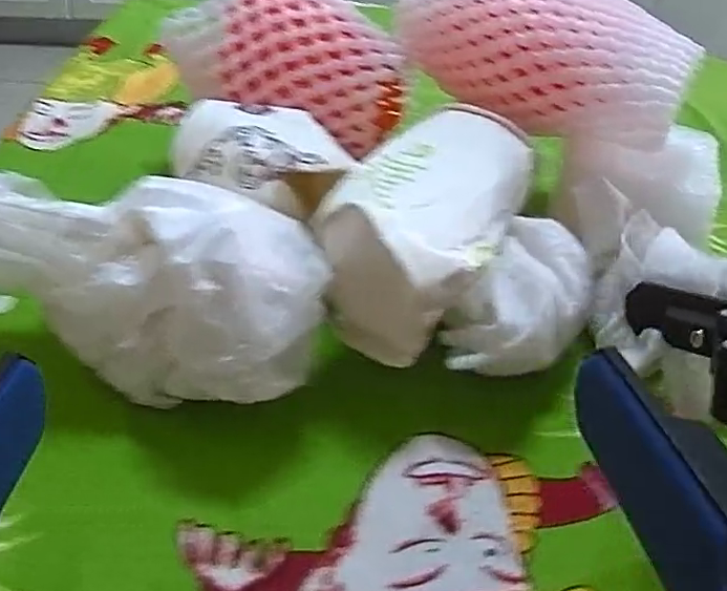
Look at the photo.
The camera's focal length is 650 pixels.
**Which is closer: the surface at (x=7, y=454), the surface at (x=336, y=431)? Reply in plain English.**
The closer one is the surface at (x=7, y=454).

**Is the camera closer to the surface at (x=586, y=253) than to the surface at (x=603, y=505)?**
No.

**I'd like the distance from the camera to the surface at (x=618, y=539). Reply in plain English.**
About 0.177 m from the camera.

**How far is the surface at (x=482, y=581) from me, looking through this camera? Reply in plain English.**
0.166 m from the camera.

